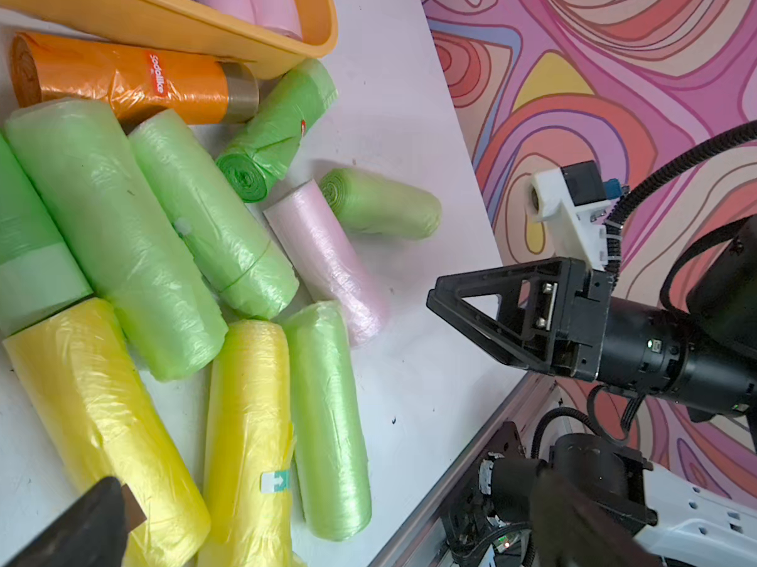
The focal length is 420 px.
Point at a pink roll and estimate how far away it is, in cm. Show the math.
Position in the image: (303, 221)
Opposite edges: (287, 196), (372, 336)
Size in pixels = √((372 - 287)² + (336 - 196)²) = 164 px
True size ≈ 12.4 cm
Depth = focal length × true size / size in pixels = 420 × 12.4 / 164 = 31.8 cm
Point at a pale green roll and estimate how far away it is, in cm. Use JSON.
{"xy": [68, 140], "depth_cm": 20.4}
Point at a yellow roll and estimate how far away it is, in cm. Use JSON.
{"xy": [73, 365], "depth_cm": 19.0}
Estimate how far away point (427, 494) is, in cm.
40.9
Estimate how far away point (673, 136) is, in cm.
55.9
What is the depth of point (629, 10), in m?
0.570
